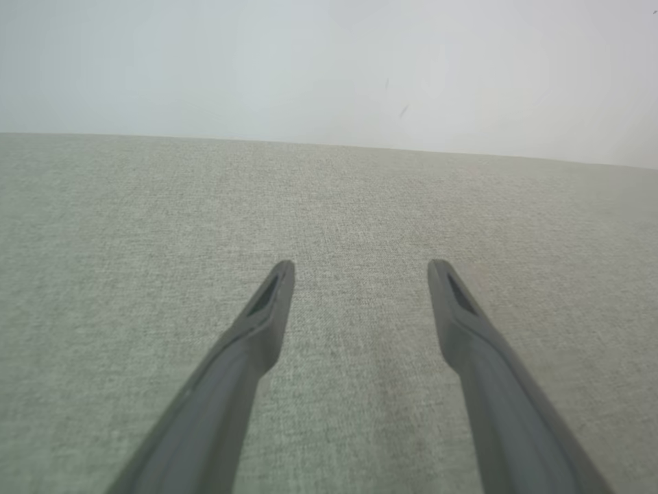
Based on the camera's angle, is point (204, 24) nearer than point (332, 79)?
Yes

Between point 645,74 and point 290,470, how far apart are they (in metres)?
0.799

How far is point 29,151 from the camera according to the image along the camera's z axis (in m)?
0.254

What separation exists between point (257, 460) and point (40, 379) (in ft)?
0.259

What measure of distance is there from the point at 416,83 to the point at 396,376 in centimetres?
47.4

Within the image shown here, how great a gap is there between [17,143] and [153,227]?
0.184m

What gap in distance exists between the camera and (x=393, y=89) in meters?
0.487

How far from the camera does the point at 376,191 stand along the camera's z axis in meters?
0.247

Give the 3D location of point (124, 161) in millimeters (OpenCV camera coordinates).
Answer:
(-146, -61, 250)

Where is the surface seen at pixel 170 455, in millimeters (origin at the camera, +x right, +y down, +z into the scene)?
(-27, 35, 56)

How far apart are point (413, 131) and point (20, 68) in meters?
0.516

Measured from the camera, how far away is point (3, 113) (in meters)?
0.431

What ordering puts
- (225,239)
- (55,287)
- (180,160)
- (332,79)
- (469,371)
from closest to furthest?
(469,371) → (55,287) → (225,239) → (180,160) → (332,79)

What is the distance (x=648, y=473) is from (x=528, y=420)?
4.40 inches

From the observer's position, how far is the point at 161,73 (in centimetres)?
43.5

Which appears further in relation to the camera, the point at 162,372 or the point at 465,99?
the point at 465,99

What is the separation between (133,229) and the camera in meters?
0.179

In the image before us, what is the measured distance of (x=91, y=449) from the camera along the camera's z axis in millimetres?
99

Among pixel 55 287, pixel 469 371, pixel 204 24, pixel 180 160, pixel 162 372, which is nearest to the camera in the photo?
pixel 469 371

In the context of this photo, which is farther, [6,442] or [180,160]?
[180,160]

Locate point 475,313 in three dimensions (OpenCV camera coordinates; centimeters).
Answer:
(3.7, 1.7, 8.1)

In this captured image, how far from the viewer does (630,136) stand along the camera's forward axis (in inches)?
23.21

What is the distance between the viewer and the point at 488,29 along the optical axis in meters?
0.455
